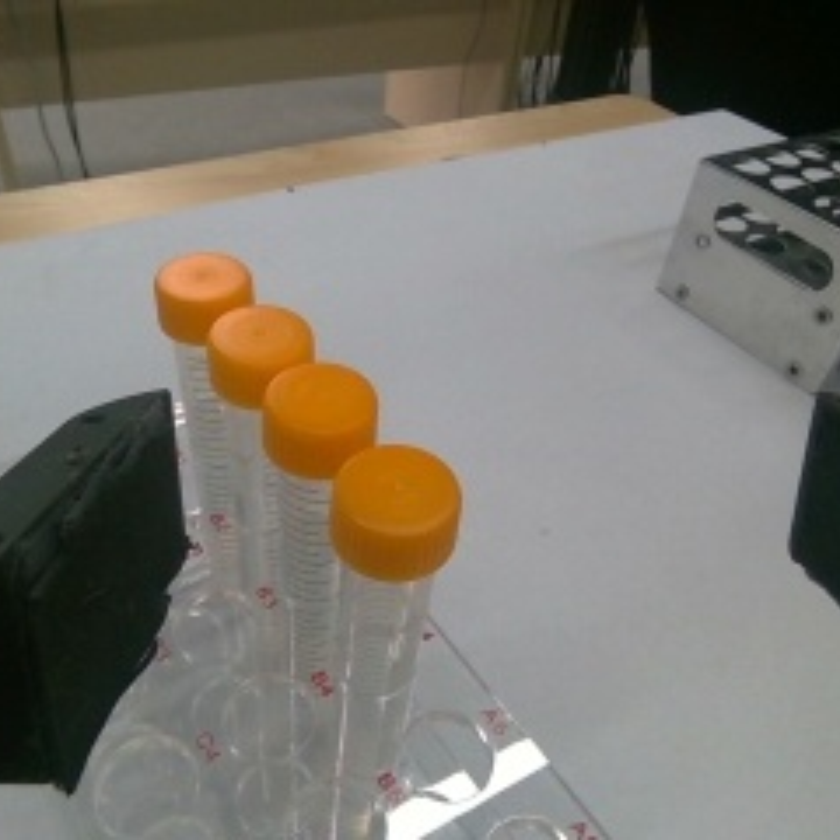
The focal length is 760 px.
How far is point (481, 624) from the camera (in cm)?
24.5
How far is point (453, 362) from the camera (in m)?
0.347
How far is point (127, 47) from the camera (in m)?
1.396
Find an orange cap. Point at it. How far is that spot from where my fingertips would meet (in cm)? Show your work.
Where the fingertips would meet: pixel (476, 433), depth ≈ 11.2 cm
Orange cap: pixel (397, 491), depth ≈ 12.0 cm
Forward = object depth − fingertip depth = 12.0 − 11.2 = 0.8 cm
Right of the fingertips ≈ -1.2 cm
Down from the fingertips ≈ 0.9 cm
Total distance = √(forward² + right² + down²) = √(0.8² + (-1.2)² + 0.9²) = 1.7 cm
